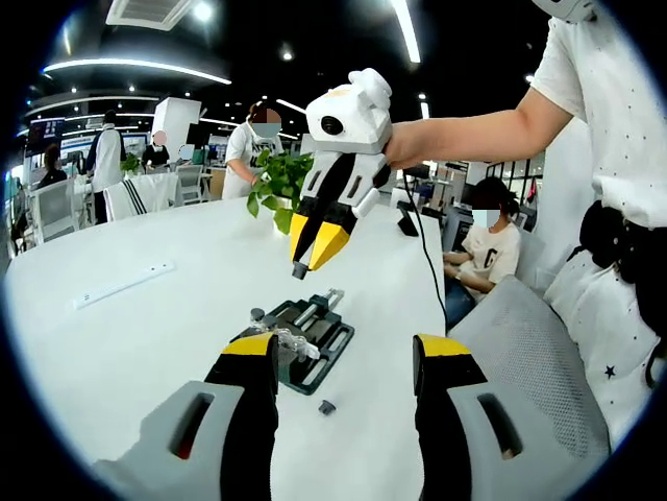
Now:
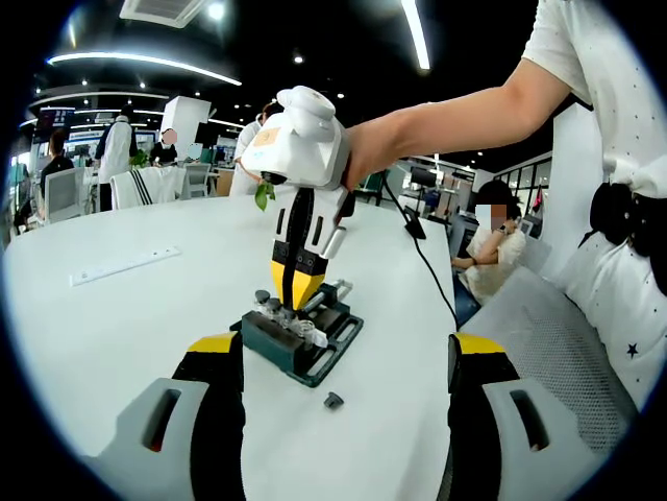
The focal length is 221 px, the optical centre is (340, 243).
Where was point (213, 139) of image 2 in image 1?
[204, 138]
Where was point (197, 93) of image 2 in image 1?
[187, 93]
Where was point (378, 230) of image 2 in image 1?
[371, 229]
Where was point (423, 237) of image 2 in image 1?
[416, 234]
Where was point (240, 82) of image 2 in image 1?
[230, 81]
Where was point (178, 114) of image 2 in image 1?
[169, 115]
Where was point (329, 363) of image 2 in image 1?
[322, 372]
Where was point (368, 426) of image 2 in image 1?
[358, 430]
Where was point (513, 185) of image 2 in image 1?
[507, 174]
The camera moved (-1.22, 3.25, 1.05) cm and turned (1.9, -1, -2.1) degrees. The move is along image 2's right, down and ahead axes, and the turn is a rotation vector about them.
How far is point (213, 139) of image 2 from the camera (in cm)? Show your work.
Same point in image 1: (204, 138)
Lens distortion: too large to triangulate
Depth: about 299.9 cm
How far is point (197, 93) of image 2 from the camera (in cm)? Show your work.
Same point in image 1: (187, 93)
Lens distortion: too large to triangulate
Depth: about 348.6 cm
